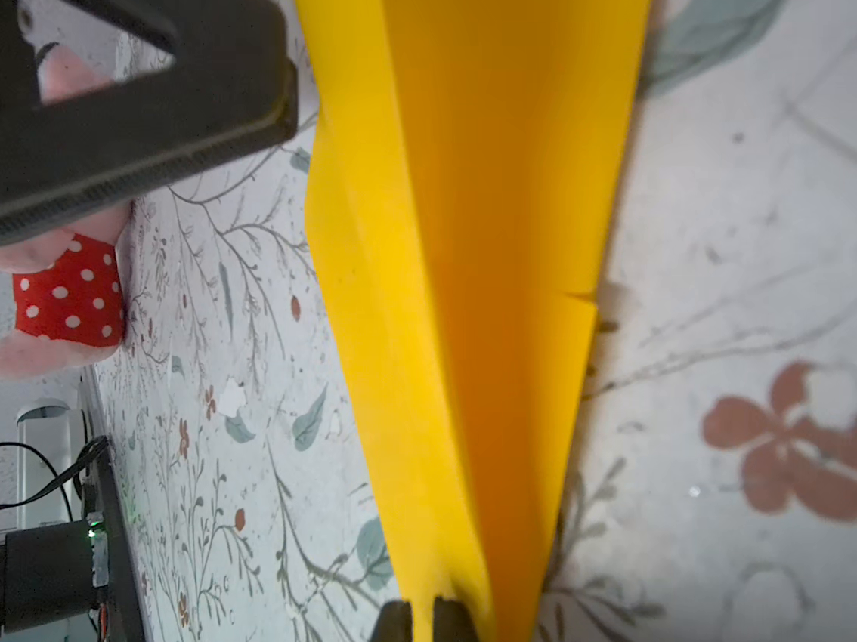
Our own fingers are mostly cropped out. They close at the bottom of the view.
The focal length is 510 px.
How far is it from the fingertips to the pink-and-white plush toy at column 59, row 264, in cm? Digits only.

35.4

